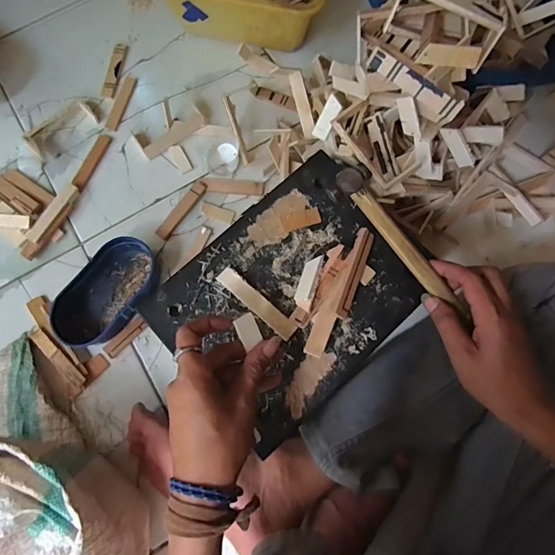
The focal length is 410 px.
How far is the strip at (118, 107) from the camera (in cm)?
64.9
